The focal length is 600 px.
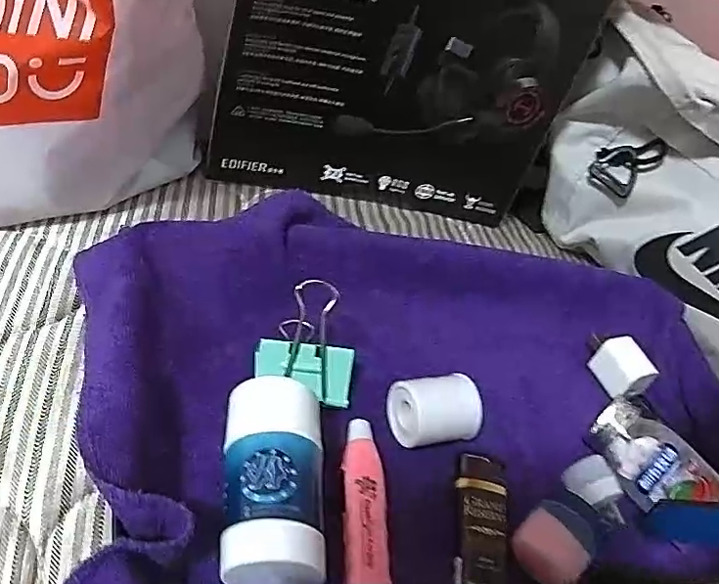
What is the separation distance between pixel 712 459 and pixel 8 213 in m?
0.419

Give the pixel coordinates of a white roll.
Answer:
(434, 412)

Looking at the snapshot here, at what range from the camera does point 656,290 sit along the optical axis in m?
0.365

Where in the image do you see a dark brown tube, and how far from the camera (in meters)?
(478, 532), 0.221 meters

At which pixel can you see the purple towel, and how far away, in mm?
(437,288), 326 mm

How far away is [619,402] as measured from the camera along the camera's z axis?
0.897ft

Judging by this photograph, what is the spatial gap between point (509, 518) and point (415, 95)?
24.8cm

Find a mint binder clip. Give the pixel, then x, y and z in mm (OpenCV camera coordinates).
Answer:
(307, 361), at (-22, 30, 256)

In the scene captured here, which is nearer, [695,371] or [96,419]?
[96,419]

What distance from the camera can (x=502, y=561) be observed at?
0.214 metres

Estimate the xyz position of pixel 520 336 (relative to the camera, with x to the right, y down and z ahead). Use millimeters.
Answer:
(92, 23, 336)

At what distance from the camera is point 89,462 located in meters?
0.173

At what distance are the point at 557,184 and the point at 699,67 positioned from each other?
5.46 inches

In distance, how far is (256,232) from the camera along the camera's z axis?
286 millimetres

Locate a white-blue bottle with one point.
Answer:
(273, 485)

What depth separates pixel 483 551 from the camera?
0.708 feet

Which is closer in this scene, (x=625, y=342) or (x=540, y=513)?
(x=540, y=513)

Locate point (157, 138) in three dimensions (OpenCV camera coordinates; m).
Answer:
(-0.112, -0.093, 0.325)

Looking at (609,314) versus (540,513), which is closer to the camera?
(540,513)

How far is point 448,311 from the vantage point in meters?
0.328

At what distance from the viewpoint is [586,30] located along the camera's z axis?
0.328 metres

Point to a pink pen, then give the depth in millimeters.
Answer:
(366, 537), 205 millimeters

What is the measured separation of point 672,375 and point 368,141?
237 mm
